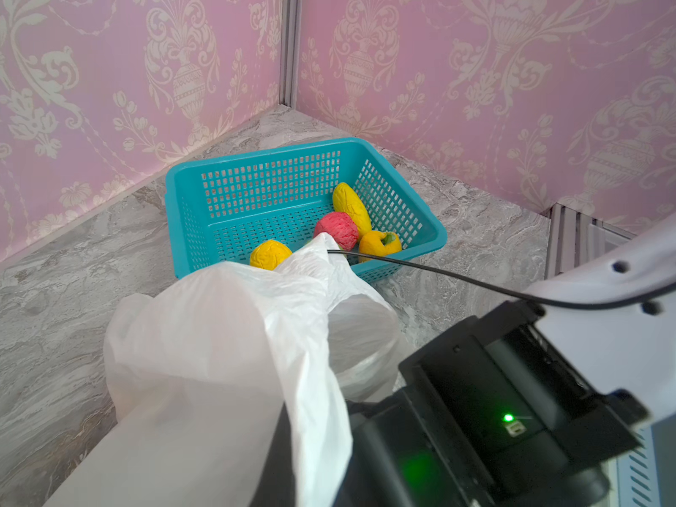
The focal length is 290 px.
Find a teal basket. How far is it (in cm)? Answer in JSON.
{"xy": [246, 199], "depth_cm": 51.0}
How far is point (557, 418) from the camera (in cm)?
13.1
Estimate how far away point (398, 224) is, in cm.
46.2
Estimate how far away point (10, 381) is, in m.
0.34
